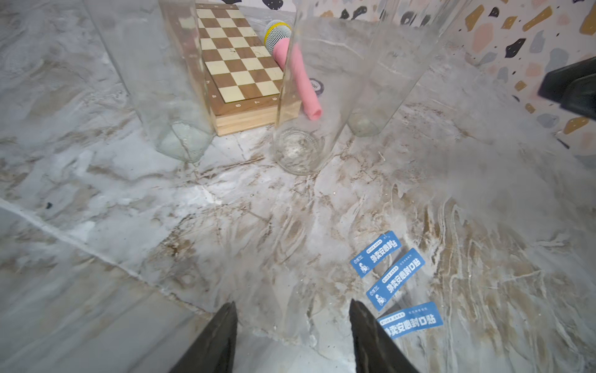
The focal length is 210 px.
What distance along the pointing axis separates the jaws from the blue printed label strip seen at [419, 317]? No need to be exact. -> 3 in
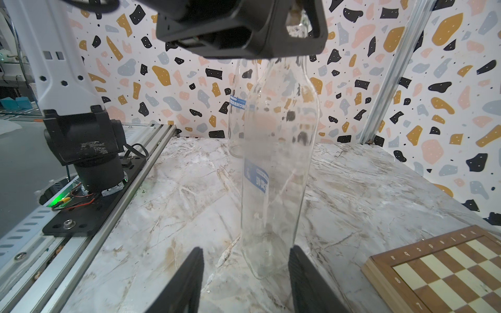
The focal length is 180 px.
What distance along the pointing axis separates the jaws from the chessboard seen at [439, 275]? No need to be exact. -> 3 in
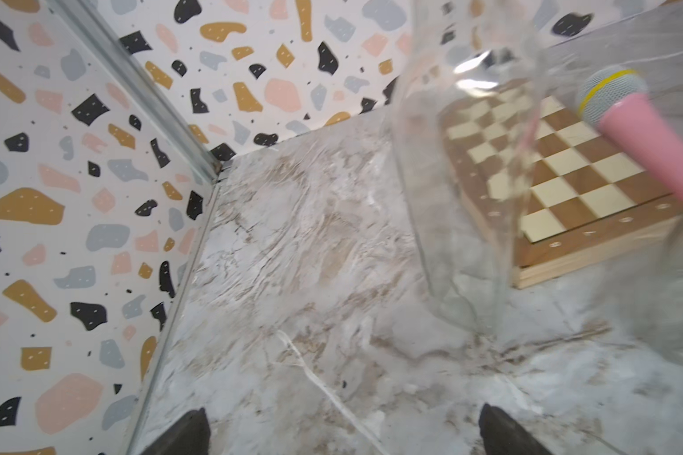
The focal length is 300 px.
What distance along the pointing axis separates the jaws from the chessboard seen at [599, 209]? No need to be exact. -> 6 in
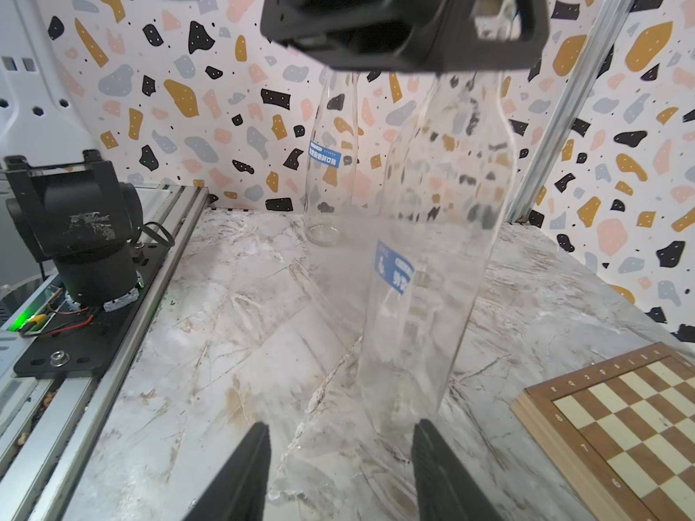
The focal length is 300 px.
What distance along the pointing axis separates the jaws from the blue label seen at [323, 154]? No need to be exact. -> 15 in
